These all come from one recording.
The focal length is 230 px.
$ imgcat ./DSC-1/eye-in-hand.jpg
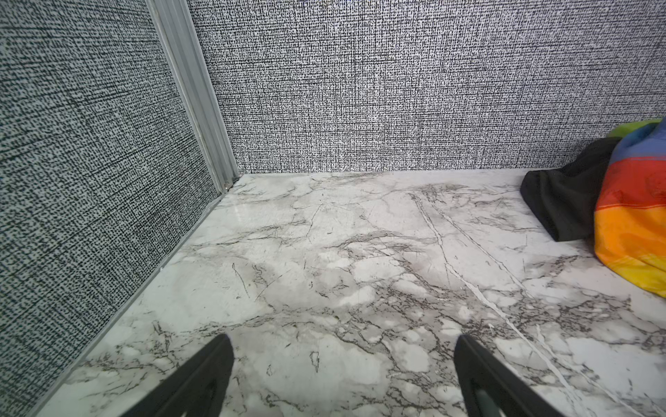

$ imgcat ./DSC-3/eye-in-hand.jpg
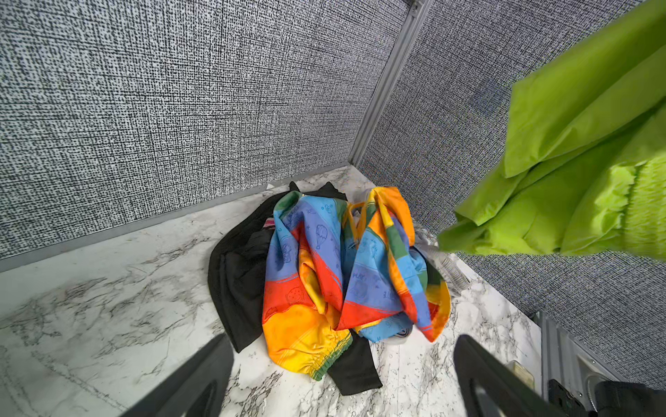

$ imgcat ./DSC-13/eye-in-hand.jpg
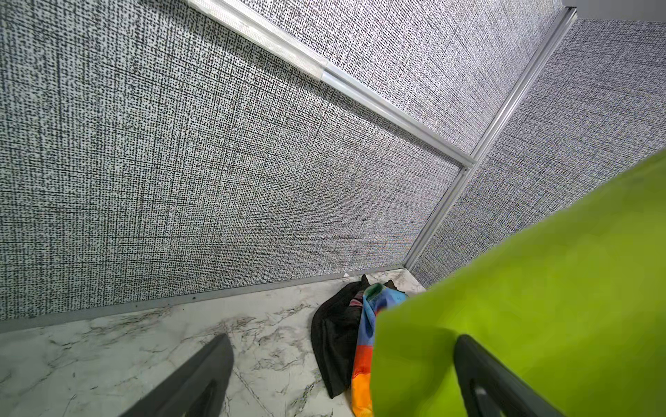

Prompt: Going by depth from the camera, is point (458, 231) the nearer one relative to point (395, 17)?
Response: No

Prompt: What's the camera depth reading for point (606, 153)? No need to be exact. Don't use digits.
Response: Twenty-five inches

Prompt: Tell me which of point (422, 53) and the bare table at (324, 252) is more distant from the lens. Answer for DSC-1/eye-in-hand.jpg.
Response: Point (422, 53)

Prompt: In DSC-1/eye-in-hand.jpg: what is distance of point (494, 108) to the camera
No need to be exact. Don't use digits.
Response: Seventeen inches

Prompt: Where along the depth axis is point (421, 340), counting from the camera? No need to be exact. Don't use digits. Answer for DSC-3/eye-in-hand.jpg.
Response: Eighteen inches

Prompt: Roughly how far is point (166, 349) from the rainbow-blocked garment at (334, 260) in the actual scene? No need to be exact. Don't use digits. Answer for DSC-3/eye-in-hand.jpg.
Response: Nine inches

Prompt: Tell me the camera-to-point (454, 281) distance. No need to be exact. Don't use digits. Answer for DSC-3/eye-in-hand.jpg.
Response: Twenty-four inches

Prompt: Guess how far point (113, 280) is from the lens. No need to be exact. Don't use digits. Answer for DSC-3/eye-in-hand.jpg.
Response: Thirteen inches

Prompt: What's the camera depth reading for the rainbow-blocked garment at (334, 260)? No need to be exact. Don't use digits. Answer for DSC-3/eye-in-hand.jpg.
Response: Fourteen inches

